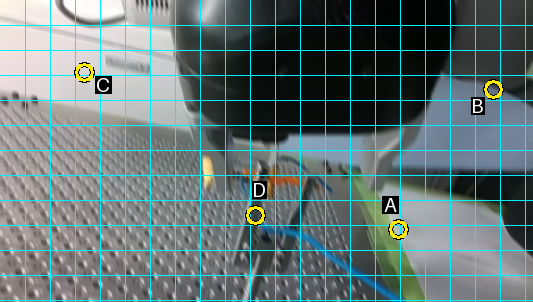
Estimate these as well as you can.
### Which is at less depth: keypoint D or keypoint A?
Keypoint D.

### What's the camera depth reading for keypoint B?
About 41.2 inches.

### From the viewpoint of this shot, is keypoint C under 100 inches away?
Yes.

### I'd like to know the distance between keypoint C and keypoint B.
About 44.2 inches.

